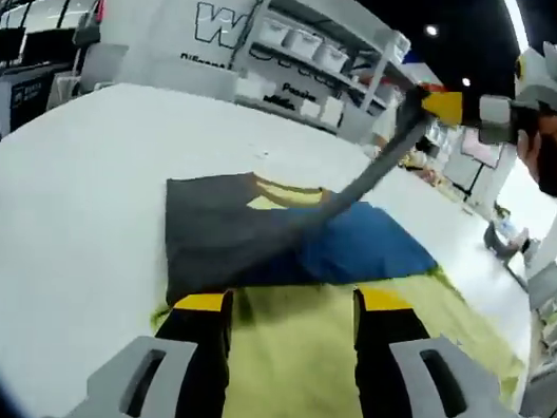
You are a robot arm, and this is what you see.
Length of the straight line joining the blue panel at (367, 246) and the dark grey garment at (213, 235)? My estimate is 0.17 m.
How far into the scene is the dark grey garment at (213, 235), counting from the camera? It's about 0.17 m away.
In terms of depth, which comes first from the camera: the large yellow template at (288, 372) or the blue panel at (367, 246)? I'd say the large yellow template.
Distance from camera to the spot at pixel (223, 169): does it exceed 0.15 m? Yep
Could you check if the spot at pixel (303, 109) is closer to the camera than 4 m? Yep
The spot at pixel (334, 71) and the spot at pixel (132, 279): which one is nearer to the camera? The spot at pixel (132, 279) is the nearer one.
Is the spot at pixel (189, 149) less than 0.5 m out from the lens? Yep
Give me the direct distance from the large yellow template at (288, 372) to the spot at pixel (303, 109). Roughly 2.42 m in a straight line.
